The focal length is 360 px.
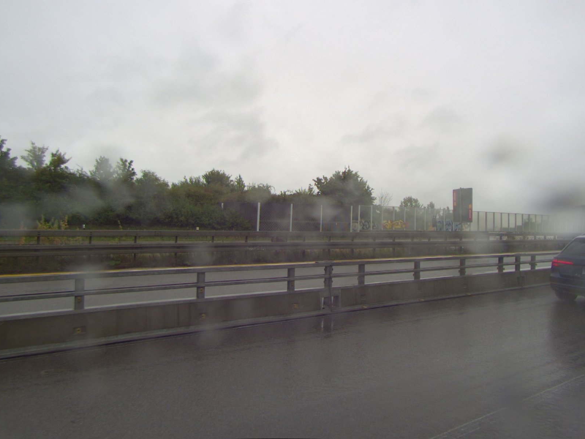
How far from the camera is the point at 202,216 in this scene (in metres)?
38.1

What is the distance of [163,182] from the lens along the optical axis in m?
39.4

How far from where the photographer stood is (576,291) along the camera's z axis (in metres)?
6.33

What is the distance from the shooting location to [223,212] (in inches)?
1527

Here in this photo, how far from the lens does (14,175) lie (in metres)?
31.5

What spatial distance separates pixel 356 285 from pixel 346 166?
44.4 m

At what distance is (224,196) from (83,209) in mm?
14081

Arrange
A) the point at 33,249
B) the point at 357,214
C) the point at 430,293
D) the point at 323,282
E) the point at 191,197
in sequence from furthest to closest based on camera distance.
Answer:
the point at 357,214 → the point at 191,197 → the point at 33,249 → the point at 430,293 → the point at 323,282

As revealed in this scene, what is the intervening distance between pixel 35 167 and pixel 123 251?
27722 millimetres

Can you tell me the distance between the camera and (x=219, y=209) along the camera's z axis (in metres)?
39.0

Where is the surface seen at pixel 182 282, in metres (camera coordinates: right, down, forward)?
(-2.49, 1.38, 8.09)

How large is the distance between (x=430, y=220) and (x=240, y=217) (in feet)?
90.2

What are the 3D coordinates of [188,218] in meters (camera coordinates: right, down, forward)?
(-10.84, -0.09, 37.29)

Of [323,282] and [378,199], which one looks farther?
[378,199]

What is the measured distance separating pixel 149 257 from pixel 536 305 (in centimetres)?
1054

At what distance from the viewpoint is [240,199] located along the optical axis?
130 ft

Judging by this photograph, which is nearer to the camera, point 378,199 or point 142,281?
point 142,281

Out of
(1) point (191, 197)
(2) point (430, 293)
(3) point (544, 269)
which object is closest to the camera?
(3) point (544, 269)

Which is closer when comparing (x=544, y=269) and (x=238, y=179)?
(x=544, y=269)

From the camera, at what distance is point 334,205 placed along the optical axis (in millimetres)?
44019

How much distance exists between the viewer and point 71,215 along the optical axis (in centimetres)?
3181

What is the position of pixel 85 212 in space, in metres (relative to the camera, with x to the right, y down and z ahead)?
(-19.05, -0.66, 32.42)

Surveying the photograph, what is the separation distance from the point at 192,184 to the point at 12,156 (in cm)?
1734
